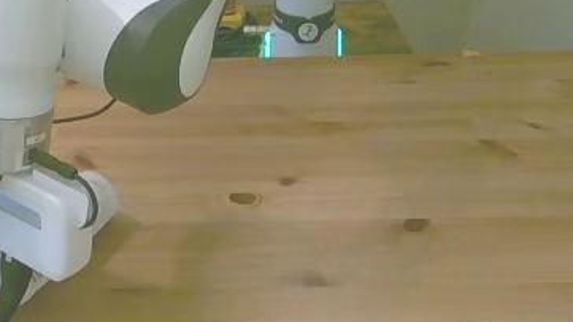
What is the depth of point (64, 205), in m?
0.47
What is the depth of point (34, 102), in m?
0.47
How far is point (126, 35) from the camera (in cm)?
48.3
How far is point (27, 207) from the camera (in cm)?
48.7
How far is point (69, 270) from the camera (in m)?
0.49
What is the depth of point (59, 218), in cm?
47.0
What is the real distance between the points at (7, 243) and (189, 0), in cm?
24.7
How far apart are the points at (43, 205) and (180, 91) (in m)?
0.14
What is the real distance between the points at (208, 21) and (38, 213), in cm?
20.7
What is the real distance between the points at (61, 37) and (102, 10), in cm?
4.4
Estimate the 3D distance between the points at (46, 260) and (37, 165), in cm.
7.5
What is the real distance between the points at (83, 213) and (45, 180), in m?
0.04
